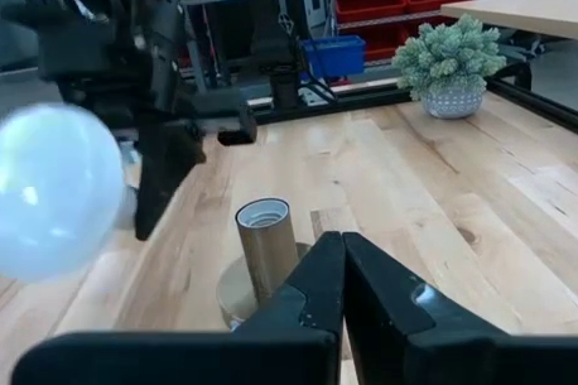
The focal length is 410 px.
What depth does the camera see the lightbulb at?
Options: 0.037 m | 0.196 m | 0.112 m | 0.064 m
0.196 m

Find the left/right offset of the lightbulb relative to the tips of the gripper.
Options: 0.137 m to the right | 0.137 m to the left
0.137 m to the left

